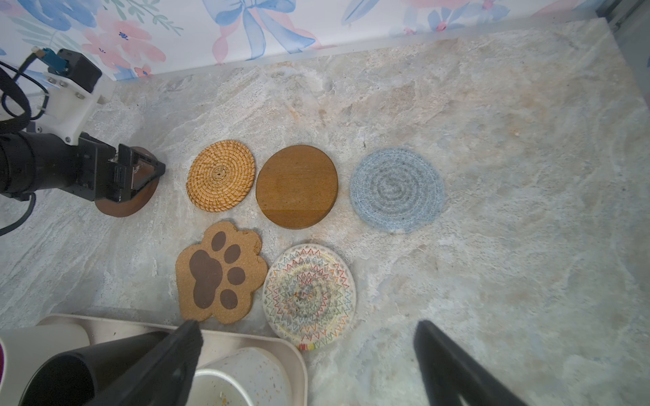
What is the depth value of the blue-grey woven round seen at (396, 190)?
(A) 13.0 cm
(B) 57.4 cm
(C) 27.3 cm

(C) 27.3 cm

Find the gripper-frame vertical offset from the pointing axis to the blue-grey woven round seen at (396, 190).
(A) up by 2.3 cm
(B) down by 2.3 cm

(B) down by 2.3 cm

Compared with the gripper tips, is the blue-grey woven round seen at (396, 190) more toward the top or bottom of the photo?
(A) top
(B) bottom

(A) top

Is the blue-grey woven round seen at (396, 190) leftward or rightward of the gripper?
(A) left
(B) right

(B) right

